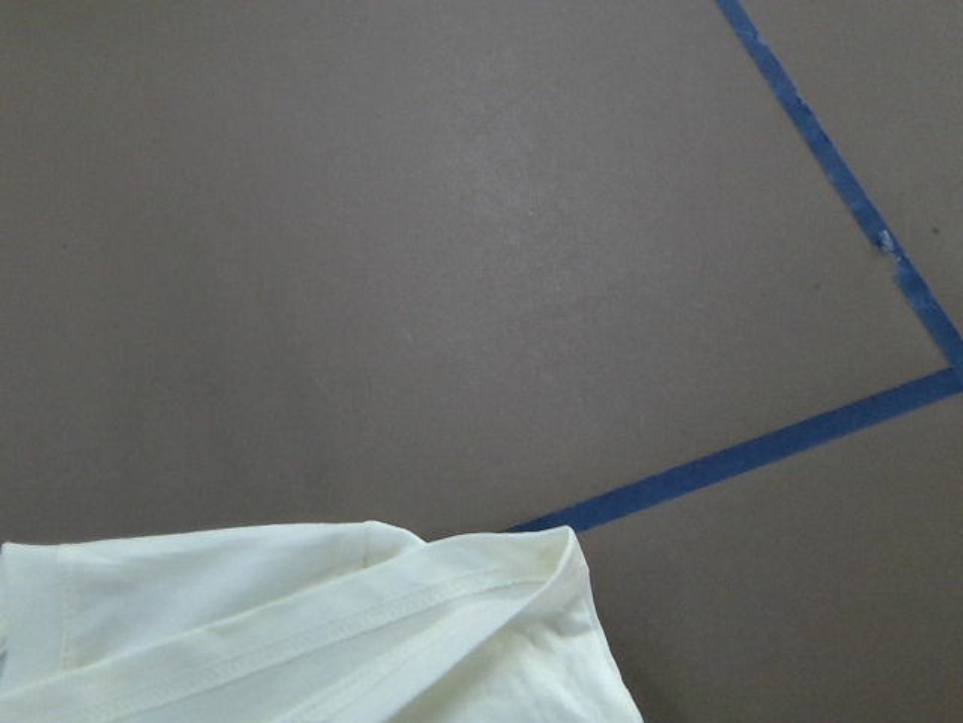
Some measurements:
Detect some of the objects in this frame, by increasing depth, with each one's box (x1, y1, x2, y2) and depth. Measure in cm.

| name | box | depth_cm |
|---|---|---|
| white cloth garment | [0, 521, 641, 723] | 23.9 |
| blue tape | [506, 369, 963, 532] | 25.1 |
| blue tape | [716, 0, 963, 381] | 27.1 |

